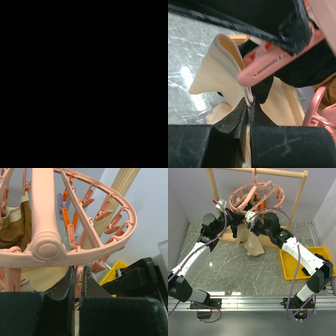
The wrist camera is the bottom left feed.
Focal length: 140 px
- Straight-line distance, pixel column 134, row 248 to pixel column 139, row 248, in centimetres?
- 2.4 cm
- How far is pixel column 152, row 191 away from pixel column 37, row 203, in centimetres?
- 65.6 cm
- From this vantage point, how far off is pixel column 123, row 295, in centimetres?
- 17.0 cm
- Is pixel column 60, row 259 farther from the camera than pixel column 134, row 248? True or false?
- false
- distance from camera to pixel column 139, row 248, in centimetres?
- 74.4 cm
